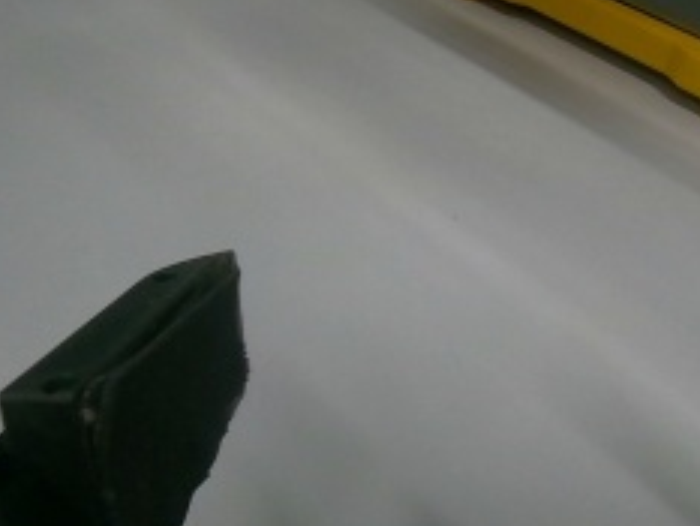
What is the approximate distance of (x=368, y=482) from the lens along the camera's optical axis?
0.145 meters

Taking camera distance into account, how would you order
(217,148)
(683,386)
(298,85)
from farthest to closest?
(298,85)
(217,148)
(683,386)

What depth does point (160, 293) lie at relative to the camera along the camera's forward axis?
8.1 centimetres

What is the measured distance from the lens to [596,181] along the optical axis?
0.723ft

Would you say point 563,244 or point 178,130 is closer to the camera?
point 563,244

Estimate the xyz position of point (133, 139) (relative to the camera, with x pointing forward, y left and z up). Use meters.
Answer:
(0.231, 0.071, 0.041)

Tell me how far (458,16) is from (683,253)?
0.169 meters

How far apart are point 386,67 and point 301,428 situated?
0.168 meters

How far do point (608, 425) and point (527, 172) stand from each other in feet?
0.329

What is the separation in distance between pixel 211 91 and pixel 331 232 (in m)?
0.089

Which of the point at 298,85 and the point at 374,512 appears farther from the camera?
the point at 298,85

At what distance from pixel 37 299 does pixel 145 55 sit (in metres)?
0.126

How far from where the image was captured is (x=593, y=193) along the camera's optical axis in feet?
0.709

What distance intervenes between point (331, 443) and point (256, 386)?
0.95 inches

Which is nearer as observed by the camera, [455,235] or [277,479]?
[277,479]

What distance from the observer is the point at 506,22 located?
305 millimetres

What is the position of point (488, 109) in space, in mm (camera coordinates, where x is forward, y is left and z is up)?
(250, -55, 60)

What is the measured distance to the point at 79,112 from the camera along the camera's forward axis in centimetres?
24.1

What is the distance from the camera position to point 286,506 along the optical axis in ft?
0.467

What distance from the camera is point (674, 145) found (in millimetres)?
237

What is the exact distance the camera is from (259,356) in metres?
0.170

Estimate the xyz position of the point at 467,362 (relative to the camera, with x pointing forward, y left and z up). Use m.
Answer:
(0.167, -0.031, -0.026)

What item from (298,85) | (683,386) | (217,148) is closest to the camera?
(683,386)
